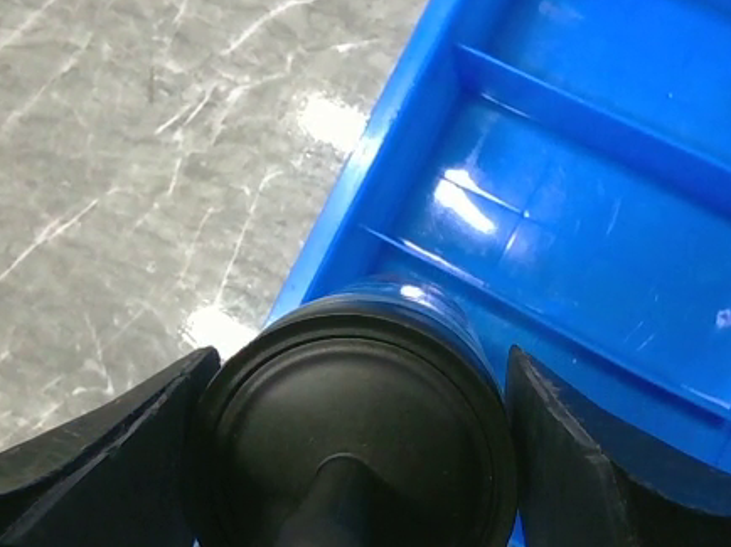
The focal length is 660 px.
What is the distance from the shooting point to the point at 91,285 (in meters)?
0.36

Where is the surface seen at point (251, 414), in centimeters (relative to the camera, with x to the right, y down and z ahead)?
(-2.1, 2.6, 12.0)

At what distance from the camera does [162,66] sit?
0.36 meters

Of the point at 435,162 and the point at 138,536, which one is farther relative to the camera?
the point at 435,162

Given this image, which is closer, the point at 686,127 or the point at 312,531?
the point at 312,531

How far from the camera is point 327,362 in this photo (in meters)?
0.12

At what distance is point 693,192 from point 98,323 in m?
0.30

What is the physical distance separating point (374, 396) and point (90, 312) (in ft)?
0.94

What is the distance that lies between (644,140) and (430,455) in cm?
19.5

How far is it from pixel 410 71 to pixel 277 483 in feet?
0.56

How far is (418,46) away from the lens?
0.24 m

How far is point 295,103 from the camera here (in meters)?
0.34

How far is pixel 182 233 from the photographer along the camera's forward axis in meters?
0.35

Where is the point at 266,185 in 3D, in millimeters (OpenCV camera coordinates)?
(-51, -45, 344)

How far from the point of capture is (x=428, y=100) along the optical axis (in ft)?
0.89

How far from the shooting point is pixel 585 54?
1.022 ft

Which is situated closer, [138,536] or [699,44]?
[138,536]
